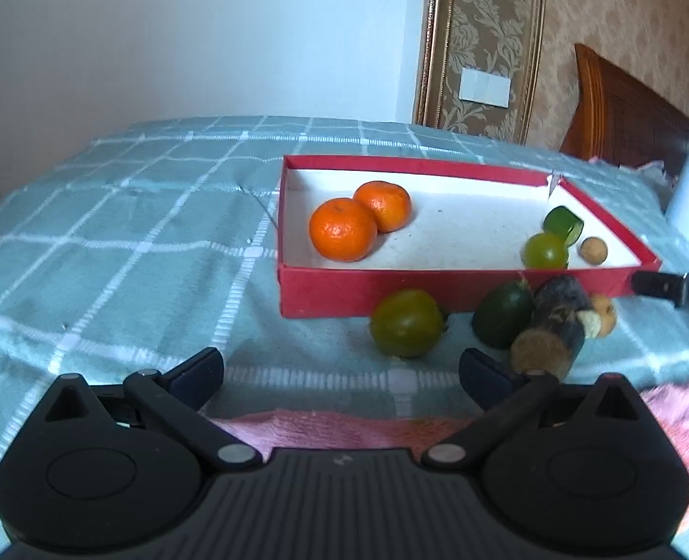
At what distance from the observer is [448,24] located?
69.6 cm

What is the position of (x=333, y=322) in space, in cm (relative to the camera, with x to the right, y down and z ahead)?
(-0.6, 2.3, 19.3)

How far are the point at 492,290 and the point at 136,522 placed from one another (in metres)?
0.189

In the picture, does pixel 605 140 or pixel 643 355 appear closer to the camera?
pixel 643 355

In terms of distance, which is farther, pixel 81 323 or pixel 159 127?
pixel 159 127

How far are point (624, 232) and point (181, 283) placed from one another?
0.382 m

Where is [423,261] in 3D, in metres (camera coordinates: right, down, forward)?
(0.055, -0.013, 0.246)

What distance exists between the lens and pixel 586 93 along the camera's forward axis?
0.872 meters

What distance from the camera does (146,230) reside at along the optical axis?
0.257 metres

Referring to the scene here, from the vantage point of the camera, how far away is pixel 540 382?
88 mm

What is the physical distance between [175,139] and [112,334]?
16.66 inches

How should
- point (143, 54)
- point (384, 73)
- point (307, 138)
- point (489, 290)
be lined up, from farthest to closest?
1. point (384, 73)
2. point (143, 54)
3. point (307, 138)
4. point (489, 290)

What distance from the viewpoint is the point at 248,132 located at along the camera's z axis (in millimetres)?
501

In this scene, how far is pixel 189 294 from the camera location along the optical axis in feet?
0.658

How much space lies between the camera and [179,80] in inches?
28.26

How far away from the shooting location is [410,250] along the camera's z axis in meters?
0.258

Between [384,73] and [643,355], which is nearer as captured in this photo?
[643,355]

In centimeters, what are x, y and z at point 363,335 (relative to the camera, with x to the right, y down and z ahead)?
(1.0, 2.9, 18.8)

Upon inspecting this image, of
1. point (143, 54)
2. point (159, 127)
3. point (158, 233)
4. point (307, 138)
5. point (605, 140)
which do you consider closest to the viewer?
point (158, 233)

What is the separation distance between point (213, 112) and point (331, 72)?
1.035 feet

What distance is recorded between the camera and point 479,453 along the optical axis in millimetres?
63

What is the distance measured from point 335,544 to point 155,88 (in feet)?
3.165

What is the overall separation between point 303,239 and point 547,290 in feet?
0.554
